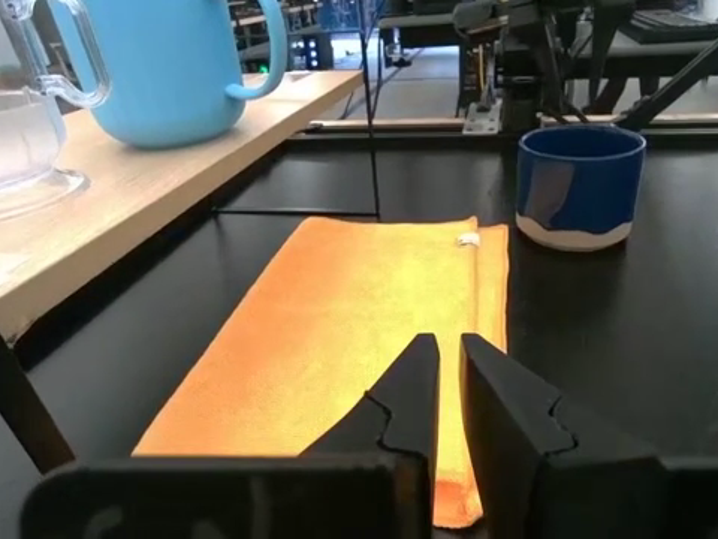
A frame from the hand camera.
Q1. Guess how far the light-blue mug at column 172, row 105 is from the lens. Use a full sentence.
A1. The light-blue mug at column 172, row 105 sits 246 millimetres from the camera.

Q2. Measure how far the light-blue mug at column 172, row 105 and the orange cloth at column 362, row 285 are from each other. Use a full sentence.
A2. The light-blue mug at column 172, row 105 and the orange cloth at column 362, row 285 sit about 192 millimetres from each other.

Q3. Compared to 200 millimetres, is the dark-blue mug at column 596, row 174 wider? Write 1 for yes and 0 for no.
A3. 0

